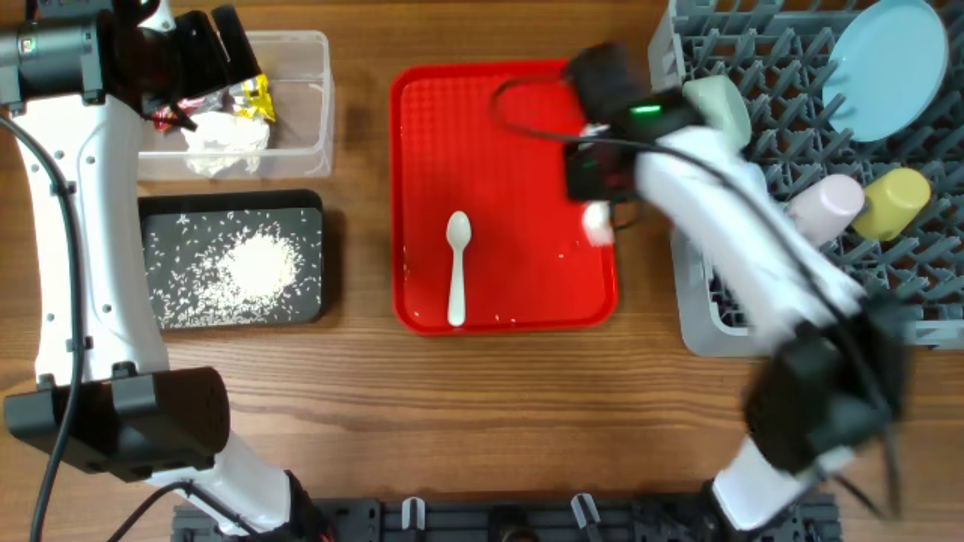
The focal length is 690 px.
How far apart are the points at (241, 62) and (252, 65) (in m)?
0.010
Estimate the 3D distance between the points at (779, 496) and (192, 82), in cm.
61.3
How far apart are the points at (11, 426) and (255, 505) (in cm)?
25.4
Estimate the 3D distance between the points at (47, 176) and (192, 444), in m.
0.194
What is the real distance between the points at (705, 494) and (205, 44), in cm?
65.2
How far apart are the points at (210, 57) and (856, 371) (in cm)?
57.9
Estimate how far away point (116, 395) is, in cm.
40.6
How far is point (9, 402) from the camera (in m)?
0.404
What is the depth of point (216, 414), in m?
0.493
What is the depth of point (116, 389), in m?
0.407
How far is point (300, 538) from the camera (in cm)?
69.4
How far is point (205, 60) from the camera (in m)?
0.607
